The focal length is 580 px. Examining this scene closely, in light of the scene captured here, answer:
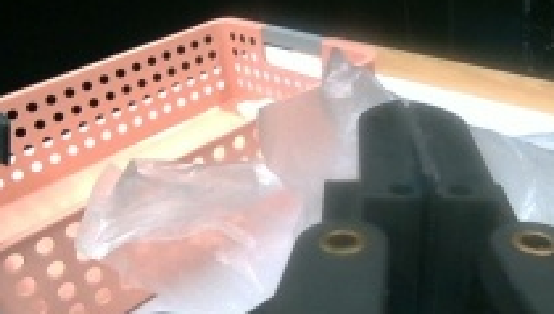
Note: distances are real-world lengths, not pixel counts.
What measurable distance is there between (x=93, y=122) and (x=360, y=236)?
1.518 feet

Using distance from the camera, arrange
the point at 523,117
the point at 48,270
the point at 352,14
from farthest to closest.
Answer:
the point at 352,14, the point at 523,117, the point at 48,270

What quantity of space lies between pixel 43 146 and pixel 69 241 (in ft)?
0.670

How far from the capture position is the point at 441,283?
8.2cm

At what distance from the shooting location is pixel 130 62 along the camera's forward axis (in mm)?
512

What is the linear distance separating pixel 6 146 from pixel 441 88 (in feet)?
1.269

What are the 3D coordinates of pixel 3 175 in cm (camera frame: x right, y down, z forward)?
(-20.6, 1.3, 47.5)

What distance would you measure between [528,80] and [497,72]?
37 millimetres

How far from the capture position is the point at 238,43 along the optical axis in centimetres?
54.4

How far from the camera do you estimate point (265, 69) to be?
1.738 feet

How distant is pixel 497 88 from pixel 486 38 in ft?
3.788

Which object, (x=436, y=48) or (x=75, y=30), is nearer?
(x=75, y=30)

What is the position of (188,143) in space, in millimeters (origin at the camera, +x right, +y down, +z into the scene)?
(-75, -12, 522)

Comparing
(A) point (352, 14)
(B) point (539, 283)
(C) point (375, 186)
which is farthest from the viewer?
(A) point (352, 14)

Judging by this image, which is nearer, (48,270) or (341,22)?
(48,270)

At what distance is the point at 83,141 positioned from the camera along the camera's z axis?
50.5 centimetres

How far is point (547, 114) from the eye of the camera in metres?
0.461

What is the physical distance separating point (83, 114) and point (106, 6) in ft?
2.636

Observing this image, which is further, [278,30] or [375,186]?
[278,30]

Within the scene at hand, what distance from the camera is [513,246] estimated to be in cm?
6.9

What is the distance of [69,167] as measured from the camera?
50.4 centimetres

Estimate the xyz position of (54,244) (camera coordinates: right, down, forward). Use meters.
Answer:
(-0.108, 0.042, 0.302)

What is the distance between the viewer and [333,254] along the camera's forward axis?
2.82 inches
